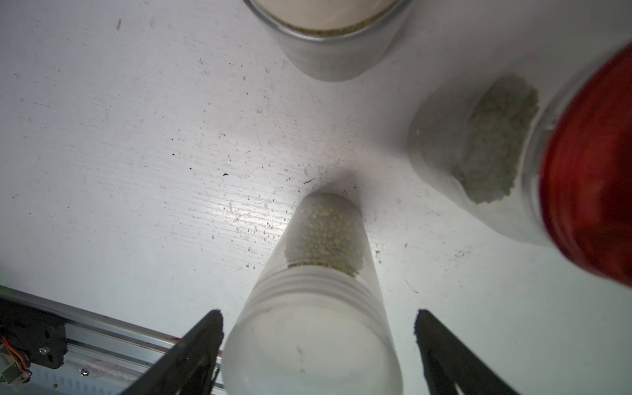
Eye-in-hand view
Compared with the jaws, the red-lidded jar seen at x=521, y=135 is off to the right.
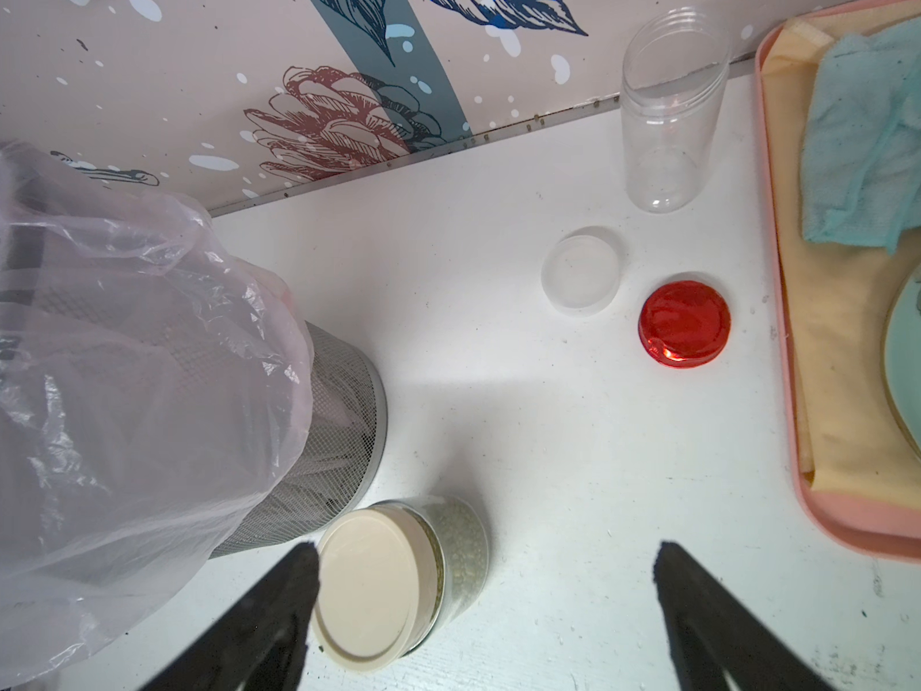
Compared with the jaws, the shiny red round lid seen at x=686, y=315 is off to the right.
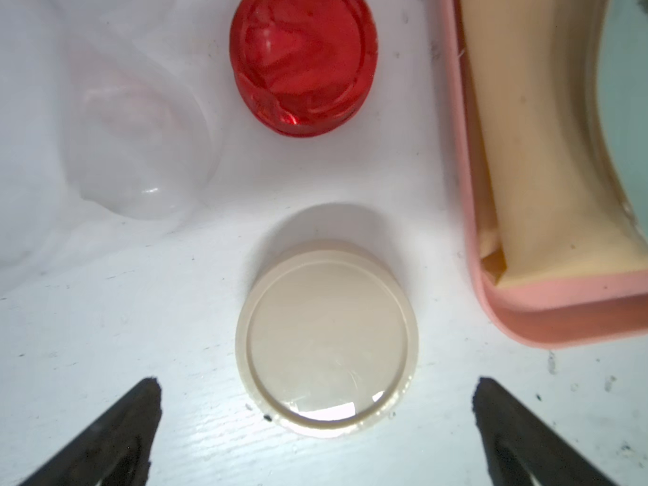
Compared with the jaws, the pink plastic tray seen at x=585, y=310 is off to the right.
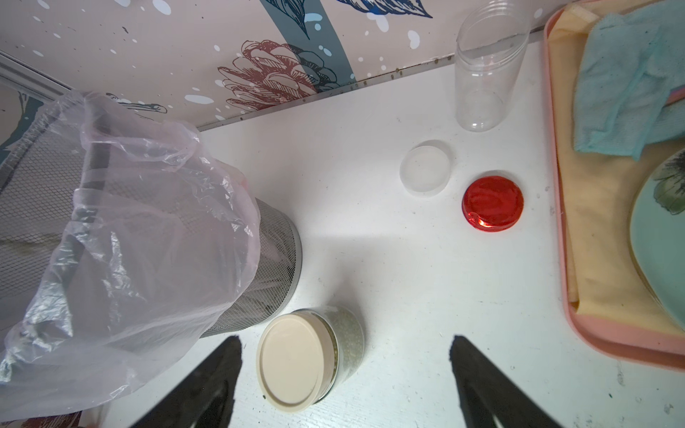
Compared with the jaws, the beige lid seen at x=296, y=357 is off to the left.
